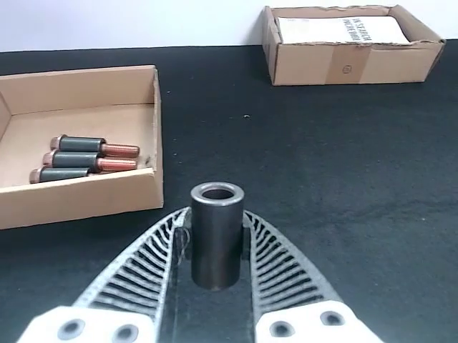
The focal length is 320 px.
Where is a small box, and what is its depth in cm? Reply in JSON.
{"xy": [351, 51], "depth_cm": 36.2}
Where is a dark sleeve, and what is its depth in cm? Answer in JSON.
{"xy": [217, 236], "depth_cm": 11.8}
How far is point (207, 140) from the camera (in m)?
0.325
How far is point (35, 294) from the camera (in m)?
0.223
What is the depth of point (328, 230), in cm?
24.7
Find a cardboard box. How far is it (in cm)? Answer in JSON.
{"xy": [86, 193], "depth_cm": 23.7}
